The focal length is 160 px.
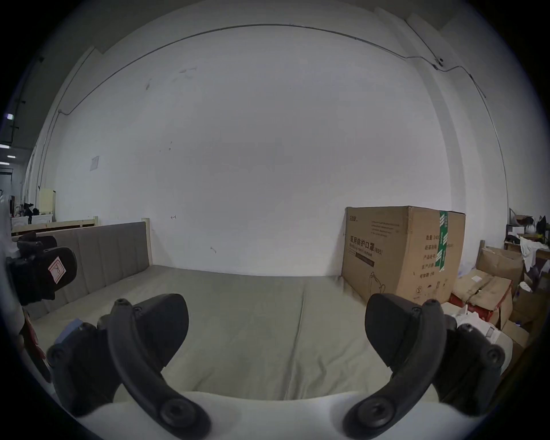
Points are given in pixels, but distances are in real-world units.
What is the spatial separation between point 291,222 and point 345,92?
1185 mm

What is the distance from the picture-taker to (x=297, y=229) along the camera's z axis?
3.577 ft

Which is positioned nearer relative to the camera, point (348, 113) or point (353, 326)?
point (353, 326)

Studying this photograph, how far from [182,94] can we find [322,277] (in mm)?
1937

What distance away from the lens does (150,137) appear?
3.426 ft

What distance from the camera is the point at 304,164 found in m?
1.06

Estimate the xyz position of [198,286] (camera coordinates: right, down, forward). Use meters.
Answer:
(-0.449, 0.390, 0.844)

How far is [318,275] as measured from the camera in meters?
1.10

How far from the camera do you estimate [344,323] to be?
1.782 ft

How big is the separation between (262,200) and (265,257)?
0.40m

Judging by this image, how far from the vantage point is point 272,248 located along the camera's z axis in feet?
3.60

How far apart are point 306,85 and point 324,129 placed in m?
0.45

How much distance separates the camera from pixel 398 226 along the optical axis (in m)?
0.53

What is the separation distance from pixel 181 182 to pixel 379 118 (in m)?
1.69

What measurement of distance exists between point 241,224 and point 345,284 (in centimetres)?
78.9

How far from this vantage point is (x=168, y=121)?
3.410ft

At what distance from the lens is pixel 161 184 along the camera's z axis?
1.07 meters

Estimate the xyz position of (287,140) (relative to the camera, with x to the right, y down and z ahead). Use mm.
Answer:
(88, -563, 1053)

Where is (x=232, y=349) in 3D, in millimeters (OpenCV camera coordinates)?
(-137, 420, 408)

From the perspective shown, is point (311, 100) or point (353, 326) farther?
point (311, 100)

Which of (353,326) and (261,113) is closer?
(353,326)
